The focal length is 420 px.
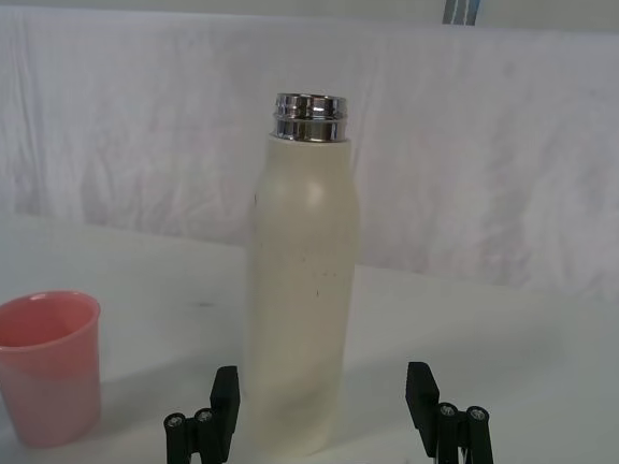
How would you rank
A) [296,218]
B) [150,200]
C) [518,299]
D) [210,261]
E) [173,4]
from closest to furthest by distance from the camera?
[296,218] < [518,299] < [210,261] < [150,200] < [173,4]

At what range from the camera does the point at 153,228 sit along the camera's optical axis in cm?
70.3

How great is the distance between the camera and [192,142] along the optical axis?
640 millimetres

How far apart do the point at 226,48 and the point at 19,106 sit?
0.375m

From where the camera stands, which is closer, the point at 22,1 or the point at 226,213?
the point at 226,213

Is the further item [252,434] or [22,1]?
[22,1]

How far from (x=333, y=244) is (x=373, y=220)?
38.3 centimetres

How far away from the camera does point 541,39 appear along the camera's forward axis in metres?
0.507

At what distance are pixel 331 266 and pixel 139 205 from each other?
0.545 meters

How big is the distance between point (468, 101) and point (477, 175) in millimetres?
97

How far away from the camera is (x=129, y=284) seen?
48.9 centimetres

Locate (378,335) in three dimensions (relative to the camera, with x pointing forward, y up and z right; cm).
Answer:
(42.0, -10.3, 6.9)

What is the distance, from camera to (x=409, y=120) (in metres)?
0.559

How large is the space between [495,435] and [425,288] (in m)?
0.236

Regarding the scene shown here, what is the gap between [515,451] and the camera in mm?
290

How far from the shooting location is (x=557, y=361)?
395 mm

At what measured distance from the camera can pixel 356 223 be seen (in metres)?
0.253

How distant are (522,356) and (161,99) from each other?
577 millimetres

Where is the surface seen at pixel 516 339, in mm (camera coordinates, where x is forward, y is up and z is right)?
(427, -110, 210)

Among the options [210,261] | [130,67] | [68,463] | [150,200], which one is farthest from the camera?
[150,200]

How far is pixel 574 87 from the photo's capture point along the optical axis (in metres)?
0.512

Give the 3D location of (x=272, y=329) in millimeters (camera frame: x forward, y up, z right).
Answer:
(254, -59, -22)

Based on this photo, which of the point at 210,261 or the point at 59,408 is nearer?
the point at 59,408
